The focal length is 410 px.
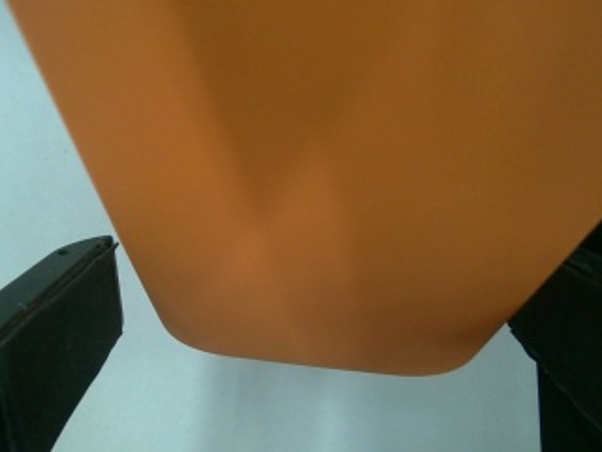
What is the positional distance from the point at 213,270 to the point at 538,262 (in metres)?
0.05

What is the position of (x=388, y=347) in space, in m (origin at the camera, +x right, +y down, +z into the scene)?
(0.019, 0.026, 0.090)

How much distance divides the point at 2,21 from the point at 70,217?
0.11 m

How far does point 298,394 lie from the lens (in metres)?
0.15

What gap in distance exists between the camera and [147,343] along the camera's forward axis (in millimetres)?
154

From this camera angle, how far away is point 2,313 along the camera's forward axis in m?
0.06

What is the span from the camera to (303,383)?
5.93 inches

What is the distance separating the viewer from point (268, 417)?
147 mm

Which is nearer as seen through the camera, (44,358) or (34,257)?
(44,358)

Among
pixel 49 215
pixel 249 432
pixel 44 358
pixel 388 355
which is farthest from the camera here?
pixel 49 215

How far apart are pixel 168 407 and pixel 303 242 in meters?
0.12

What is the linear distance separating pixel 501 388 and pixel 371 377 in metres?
0.05

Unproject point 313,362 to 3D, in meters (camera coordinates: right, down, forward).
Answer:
(0.003, 0.034, 0.101)

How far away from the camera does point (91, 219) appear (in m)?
0.17

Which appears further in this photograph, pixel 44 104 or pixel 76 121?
pixel 44 104

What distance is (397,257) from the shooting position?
0.07m

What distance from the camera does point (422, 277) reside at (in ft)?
0.23

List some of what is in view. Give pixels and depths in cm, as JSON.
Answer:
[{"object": "case", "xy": [343, 170], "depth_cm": 5.3}]
